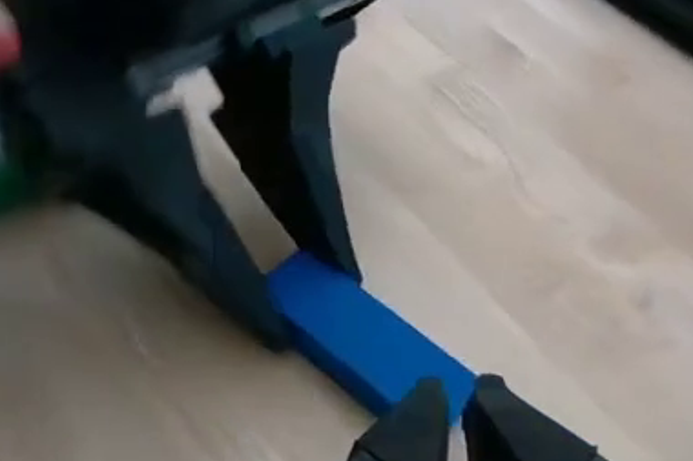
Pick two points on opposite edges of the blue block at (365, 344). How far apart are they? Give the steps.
Physical size ~ 2.6 cm
Endpoints: (337, 381), (391, 312)
Size in pixels = sqrt((391 - 337)**2 + (381 - 312)**2) = 88 px
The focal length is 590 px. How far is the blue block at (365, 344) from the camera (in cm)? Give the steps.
Distance from the camera = focal length * physical size / size in pixels = 590 * 2.6 / 88 = 17.4 cm
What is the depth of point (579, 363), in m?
0.204
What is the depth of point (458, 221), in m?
0.236
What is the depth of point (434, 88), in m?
0.290
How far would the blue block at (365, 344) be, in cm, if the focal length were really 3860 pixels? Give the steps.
Distance from the camera = focal length * physical size / size in pixels = 3860 * 2.6 / 88 = 114.0 cm
